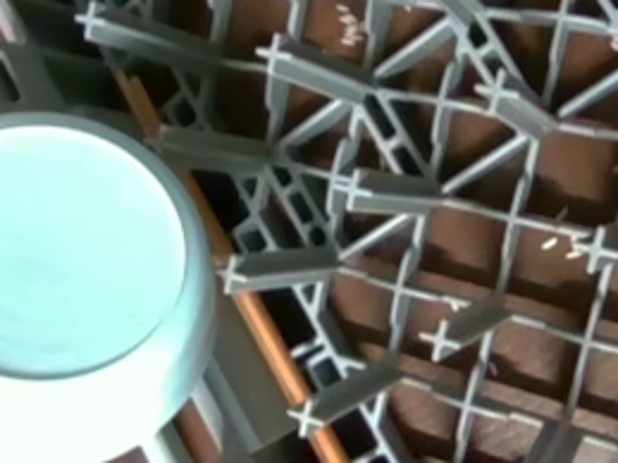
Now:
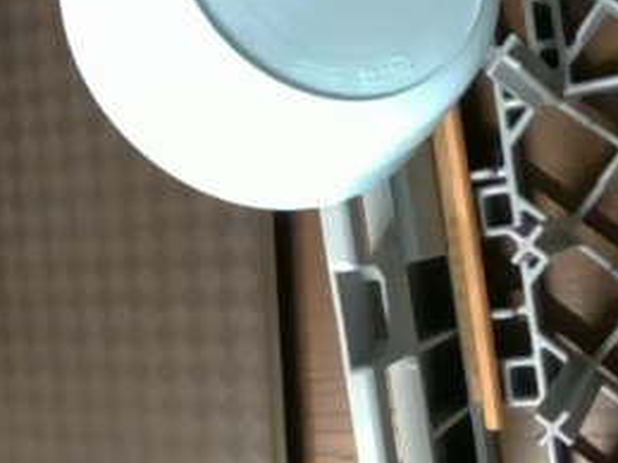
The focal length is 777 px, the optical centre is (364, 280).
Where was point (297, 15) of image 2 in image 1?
[28, 323]
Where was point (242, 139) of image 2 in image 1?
[29, 427]
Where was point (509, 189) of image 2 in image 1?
[329, 353]
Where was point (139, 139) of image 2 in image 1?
out of view
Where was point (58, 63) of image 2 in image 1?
out of view
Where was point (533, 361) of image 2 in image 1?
out of view
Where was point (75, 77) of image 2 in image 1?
out of view
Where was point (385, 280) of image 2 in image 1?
out of view
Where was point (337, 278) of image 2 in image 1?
out of view
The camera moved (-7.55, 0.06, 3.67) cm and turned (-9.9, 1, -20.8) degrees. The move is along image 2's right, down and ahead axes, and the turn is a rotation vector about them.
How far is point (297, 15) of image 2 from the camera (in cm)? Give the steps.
Match in image 1: (28, 323)
Lens distortion: small
Corrected for the turn = (28, 323) rotated by (9.9, -1, 20.8) degrees = (37, 63)
Disparity in x = 37 - 297 = -260 px
Pixels from centre = 37 - 364 = -327 px
Depth = (focal length · move right - pixels from centre · move ahead) / disparity = (777 · (-7.55) - (-327) · 3.67) / (-260) = (-5866.35 - (-1200.09)) / (-260) = -4666.26 / (-260) = 17.9 cm
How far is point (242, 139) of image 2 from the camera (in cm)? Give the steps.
Match in image 1: (29, 427)
Lens distortion: small
Corrected for the turn = (29, 427) rotated by (9.9, -1, 20.8) degrees = (8, 164)
Disparity in x = 8 - 242 = -234 px
Pixels from centre = 8 - 364 = -356 px
Depth = (focal length · move right - pixels from centre · move ahead) / disparity = (777 · (-7.55) - (-356) · 3.67) / (-234) = (-5866.35 - (-1306.52)) / (-234) = -4559.83 / (-234) = 19.5 cm
